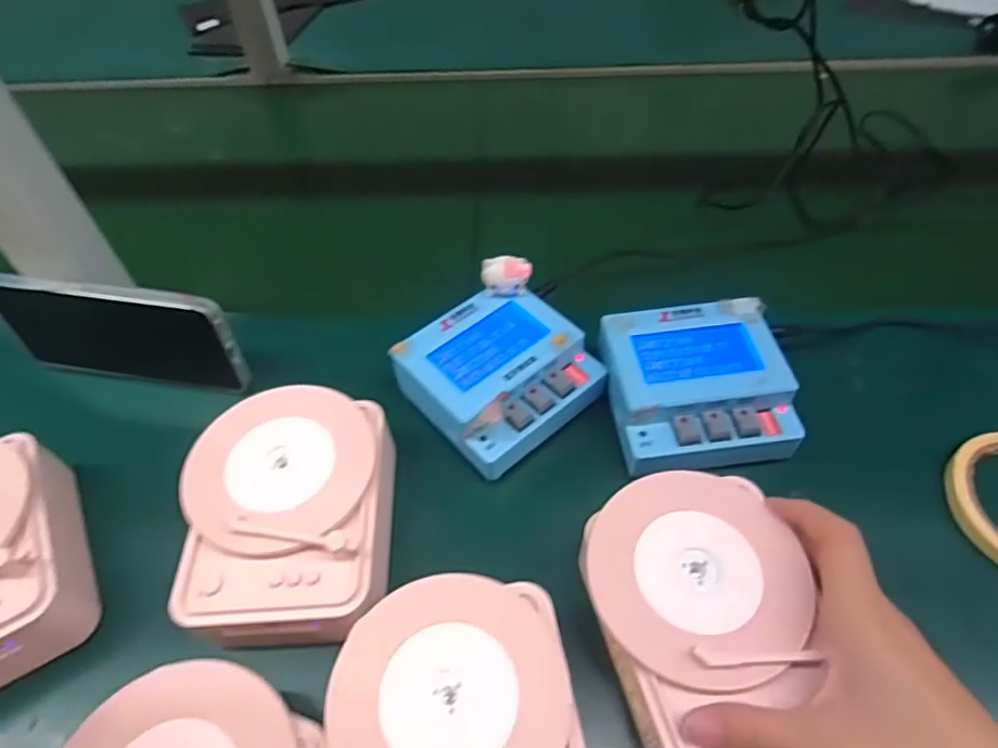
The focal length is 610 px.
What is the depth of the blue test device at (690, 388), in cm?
37.5
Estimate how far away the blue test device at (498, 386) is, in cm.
39.4
